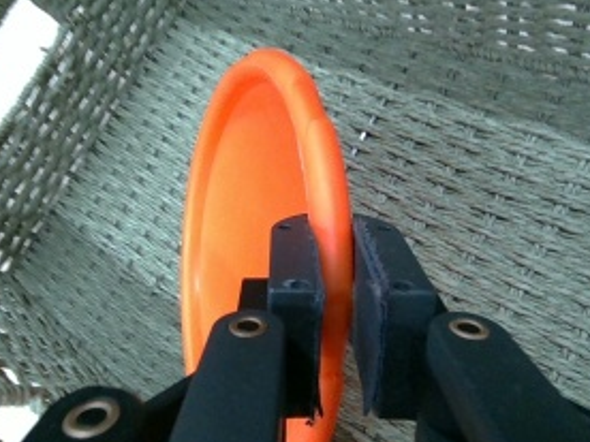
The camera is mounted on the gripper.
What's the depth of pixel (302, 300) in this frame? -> 77 mm.
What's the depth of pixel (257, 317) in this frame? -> 74 mm.
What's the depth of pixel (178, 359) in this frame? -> 255 mm.
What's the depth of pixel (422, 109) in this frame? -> 242 mm.
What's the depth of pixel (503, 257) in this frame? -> 208 mm.
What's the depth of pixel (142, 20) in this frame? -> 317 mm.
